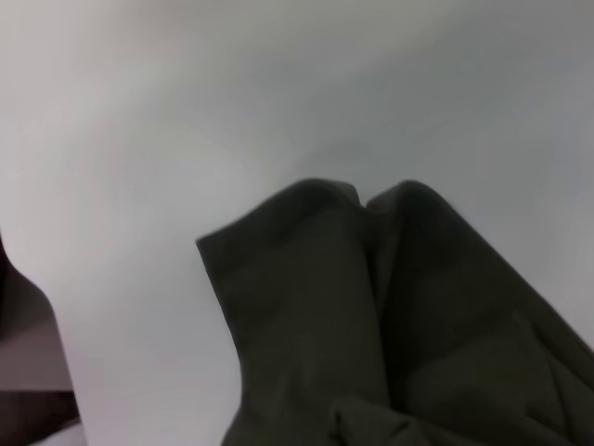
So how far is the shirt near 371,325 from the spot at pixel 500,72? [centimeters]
~16.3 cm.

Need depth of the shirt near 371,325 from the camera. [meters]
~0.283 m.

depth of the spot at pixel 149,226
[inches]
~14.3 in.

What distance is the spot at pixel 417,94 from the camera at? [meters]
~0.332 m.

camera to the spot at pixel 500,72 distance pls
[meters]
~0.323 m.

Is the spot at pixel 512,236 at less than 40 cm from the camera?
Yes.

